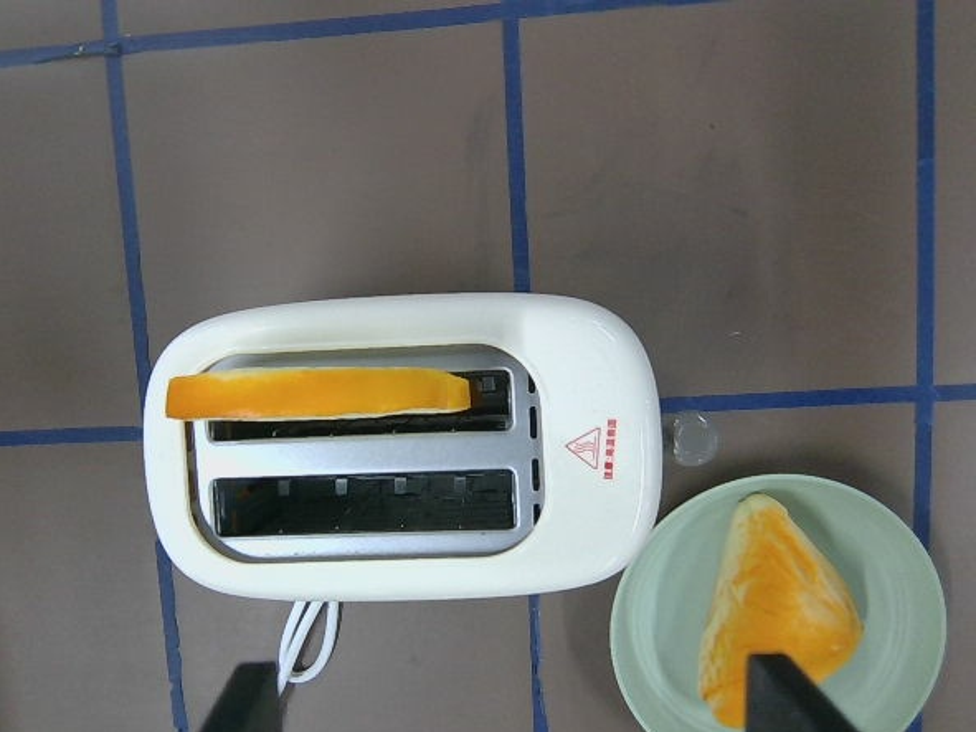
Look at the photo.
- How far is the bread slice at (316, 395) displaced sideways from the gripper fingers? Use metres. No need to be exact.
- It's 0.05 metres to the left.
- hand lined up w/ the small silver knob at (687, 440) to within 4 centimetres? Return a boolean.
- false
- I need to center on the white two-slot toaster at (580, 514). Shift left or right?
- From what I can see, right.
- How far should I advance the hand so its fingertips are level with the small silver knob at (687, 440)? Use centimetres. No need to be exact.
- Close to 18 centimetres.
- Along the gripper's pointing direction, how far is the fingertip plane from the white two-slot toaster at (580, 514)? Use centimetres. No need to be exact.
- Looks like 16 centimetres.
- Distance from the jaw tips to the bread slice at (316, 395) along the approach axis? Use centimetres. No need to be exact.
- The bread slice at (316, 395): 7 centimetres.
